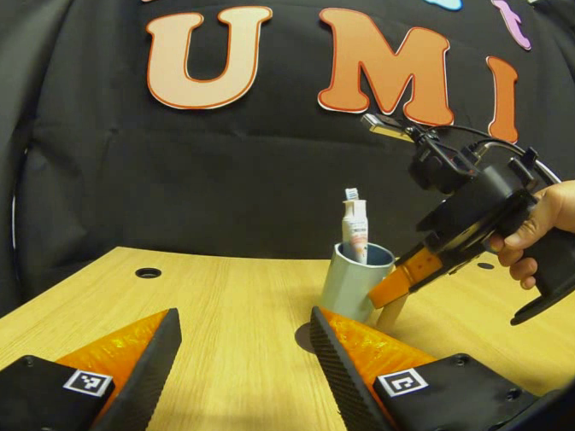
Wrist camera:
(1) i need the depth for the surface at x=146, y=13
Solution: 0.469 m from the camera.
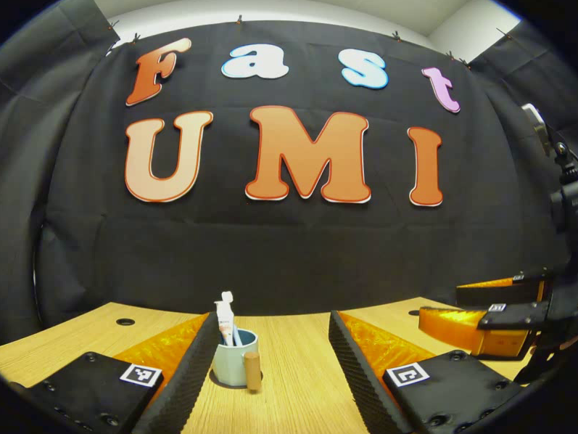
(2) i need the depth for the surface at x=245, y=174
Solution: 0.664 m from the camera.
